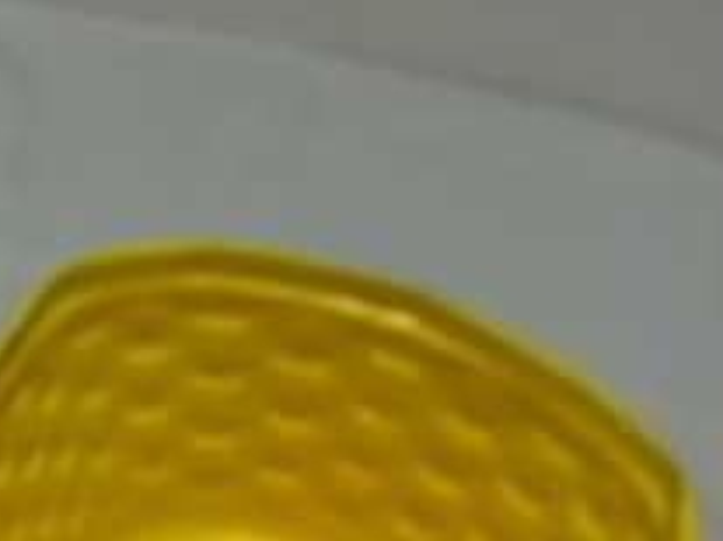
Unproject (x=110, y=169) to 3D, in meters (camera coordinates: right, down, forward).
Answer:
(-0.101, -0.042, 0.542)

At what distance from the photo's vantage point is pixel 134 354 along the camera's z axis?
37.1 centimetres

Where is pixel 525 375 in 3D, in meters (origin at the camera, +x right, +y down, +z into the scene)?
(0.044, 0.028, 0.363)

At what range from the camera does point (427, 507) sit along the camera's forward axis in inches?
15.61

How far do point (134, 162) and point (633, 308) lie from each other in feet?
0.694

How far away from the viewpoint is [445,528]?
397mm

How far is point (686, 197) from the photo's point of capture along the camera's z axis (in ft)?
2.025

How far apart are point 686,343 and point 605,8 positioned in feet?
0.567

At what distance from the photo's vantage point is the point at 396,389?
380 mm

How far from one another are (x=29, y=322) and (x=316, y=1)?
33.5cm

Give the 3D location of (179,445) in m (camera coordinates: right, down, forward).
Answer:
(-0.053, 0.051, 0.396)

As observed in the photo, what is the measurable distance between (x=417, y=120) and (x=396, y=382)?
0.832ft

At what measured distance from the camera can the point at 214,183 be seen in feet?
1.805

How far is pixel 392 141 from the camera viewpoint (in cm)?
59.6

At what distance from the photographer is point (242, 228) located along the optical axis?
53.2 centimetres

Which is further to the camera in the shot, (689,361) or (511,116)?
(511,116)

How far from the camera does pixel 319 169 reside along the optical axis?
1.871 feet

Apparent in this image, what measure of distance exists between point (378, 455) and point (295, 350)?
4.2 cm

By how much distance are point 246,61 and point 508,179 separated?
13.2cm
